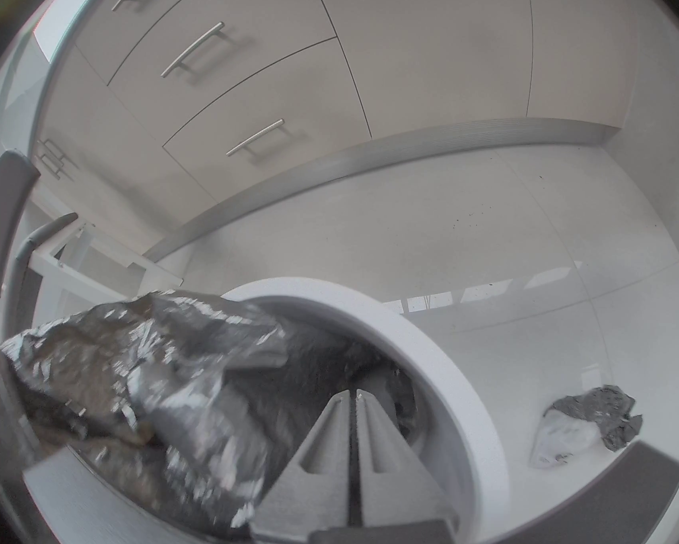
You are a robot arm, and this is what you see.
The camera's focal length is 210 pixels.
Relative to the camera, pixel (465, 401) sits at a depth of 2.3in.
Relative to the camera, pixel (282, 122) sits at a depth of 13.9in.
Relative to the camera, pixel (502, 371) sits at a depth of 8.9in.
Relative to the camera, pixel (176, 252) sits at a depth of 30.9in.
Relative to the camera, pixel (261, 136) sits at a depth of 15.5in.
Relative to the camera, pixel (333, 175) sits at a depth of 21.8in.
